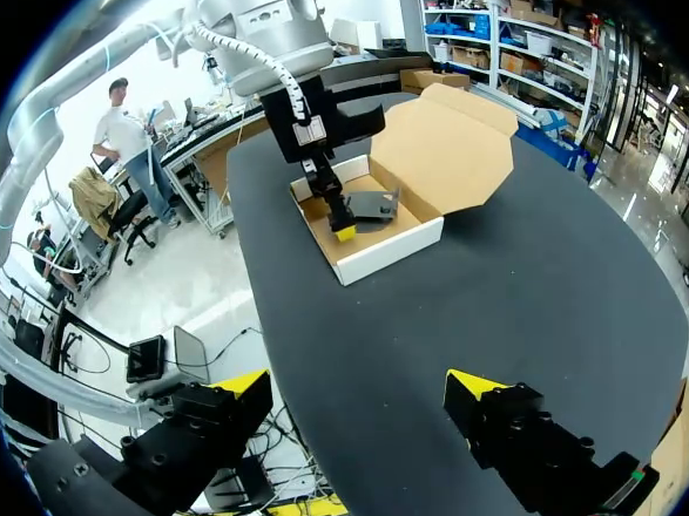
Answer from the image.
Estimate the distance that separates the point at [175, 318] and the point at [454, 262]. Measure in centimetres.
~162.7 centimetres
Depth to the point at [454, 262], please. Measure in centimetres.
That's 29.0 centimetres.
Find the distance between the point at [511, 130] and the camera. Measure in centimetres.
Its depth is about 23.4 centimetres.
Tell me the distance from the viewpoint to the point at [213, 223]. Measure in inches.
That's 64.6 inches.
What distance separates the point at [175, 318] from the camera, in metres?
Maybe 1.287 metres.
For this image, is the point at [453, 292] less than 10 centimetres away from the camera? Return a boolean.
false
